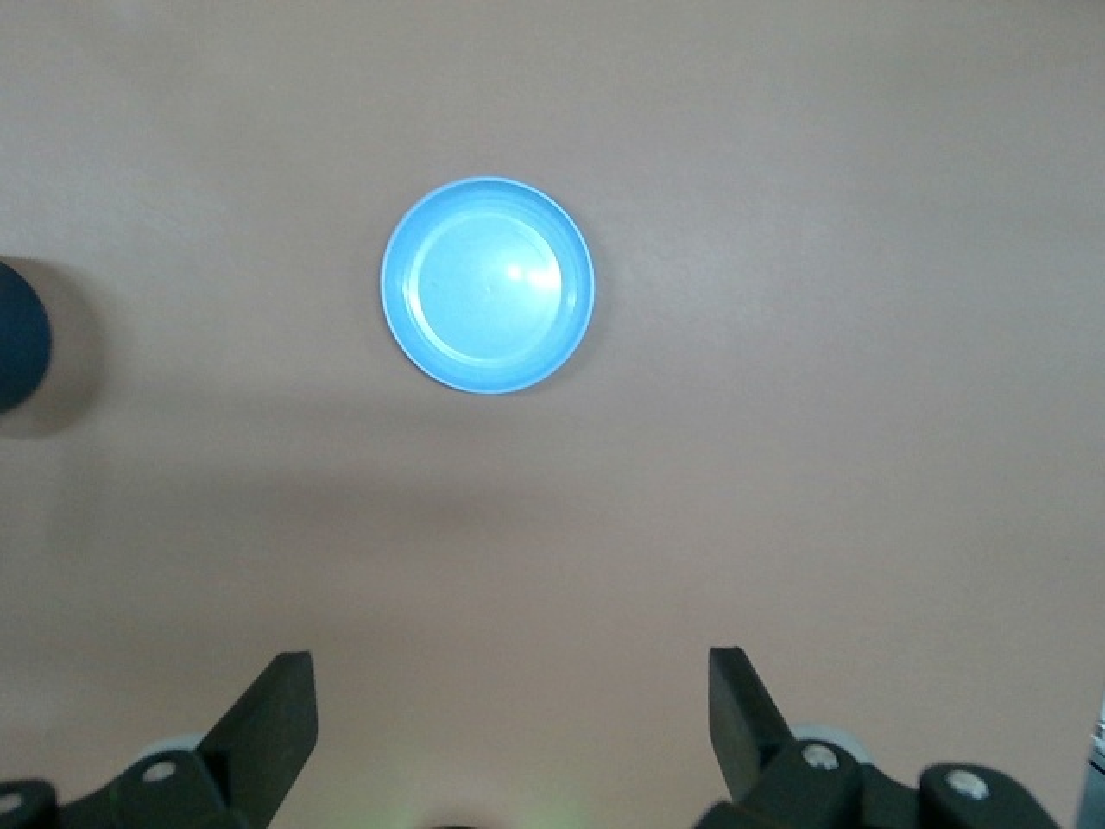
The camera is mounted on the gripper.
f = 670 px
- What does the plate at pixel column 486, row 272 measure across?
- Close to 19.6 cm.
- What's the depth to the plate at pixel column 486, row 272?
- It's roughly 63.2 cm from the lens.
